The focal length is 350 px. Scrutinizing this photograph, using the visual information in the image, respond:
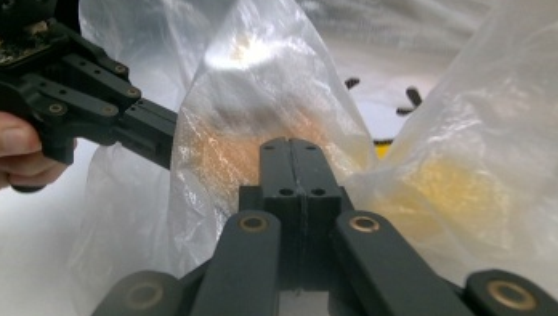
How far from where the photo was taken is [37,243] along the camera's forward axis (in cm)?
27.4

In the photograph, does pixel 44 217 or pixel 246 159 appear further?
pixel 44 217

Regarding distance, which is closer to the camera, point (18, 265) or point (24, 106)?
point (24, 106)

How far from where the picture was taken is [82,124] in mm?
161

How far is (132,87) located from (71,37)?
48 mm

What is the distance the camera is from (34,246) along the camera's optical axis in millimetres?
271

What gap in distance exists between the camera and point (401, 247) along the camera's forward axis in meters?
0.064

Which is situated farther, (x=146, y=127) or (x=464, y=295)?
(x=146, y=127)

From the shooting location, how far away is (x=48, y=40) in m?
0.175

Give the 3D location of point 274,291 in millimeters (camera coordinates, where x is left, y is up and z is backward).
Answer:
(1, -20, -54)

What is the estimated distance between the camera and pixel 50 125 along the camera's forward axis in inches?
6.11

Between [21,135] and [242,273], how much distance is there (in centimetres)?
15.3

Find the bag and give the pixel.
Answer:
(262, 56)

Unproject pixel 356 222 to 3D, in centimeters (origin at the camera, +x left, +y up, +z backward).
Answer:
(-1.6, -1.3, -7.4)

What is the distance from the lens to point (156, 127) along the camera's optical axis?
0.165 meters

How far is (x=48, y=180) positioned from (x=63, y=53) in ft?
0.277

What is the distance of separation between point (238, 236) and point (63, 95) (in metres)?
0.142

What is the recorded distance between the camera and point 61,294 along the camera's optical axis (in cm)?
23.8
